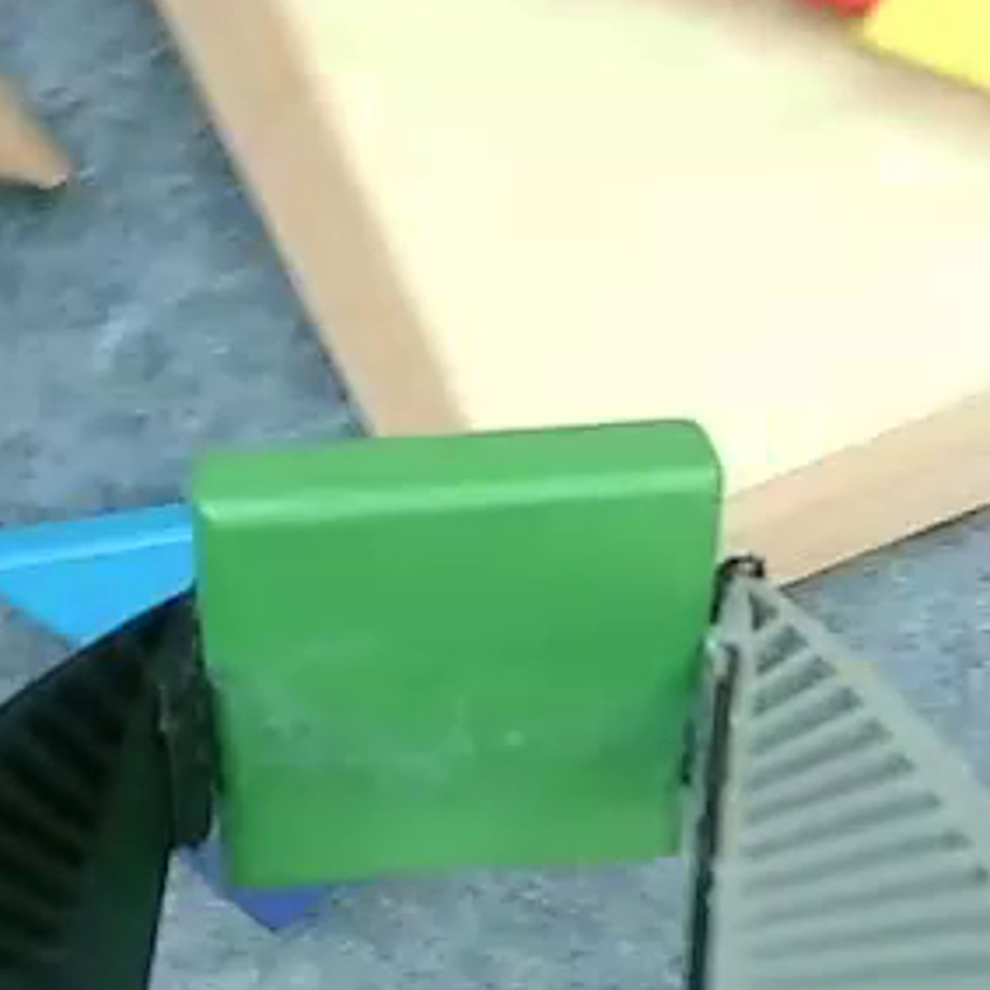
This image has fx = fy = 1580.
**Question:** In the real world, how wide is the chunky green square @ (456, 652)? Round it. Say it as you would aloud.
**Answer:** Four centimetres

**Question:** Taking depth into account, what's the distance between the wooden tray @ (239, 96) and the chunky green square @ (456, 652)? Round it. Say it as you would aloud.
**Answer:** Seven centimetres

**Question:** i need the depth for the chunky green square @ (456, 652)
Round it. Say it as you would aloud.
**Answer:** Twelve centimetres

**Question:** What distance separates the wooden tray @ (239, 96) from the camera? Round it. Say it as you would aloud.
**Answer:** Sixteen centimetres

